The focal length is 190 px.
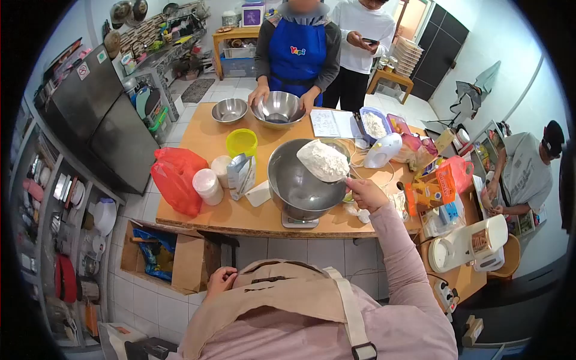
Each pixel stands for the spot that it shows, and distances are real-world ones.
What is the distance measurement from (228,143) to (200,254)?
1.397ft

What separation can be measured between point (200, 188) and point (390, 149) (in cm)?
75.6

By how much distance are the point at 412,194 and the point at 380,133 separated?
0.366 meters

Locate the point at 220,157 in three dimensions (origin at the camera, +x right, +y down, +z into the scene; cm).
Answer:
(-26.8, -10.8, 65.0)

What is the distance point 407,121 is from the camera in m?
2.370

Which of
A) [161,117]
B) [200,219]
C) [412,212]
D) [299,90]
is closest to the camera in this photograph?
[200,219]

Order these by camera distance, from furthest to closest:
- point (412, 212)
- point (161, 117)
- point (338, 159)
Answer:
1. point (161, 117)
2. point (412, 212)
3. point (338, 159)

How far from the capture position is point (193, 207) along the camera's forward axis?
621 mm

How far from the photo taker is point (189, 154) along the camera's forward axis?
56.9cm

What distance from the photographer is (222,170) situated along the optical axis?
616 millimetres

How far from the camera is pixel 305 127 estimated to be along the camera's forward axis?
0.902m

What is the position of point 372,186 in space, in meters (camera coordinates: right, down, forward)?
(0.194, -0.001, 0.421)

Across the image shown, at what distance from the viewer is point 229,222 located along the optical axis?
650 mm

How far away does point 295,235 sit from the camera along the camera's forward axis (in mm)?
660

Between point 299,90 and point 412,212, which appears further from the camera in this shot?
point 299,90

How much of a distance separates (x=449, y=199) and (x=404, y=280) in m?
0.508

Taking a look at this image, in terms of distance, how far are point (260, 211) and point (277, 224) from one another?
83 mm

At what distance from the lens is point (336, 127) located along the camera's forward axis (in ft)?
3.021

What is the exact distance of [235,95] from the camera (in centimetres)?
207.9

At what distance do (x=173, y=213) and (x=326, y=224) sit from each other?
62.3 centimetres

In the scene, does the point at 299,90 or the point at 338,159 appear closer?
the point at 338,159

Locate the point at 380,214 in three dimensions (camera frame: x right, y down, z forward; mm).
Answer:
(205, 65, 392)
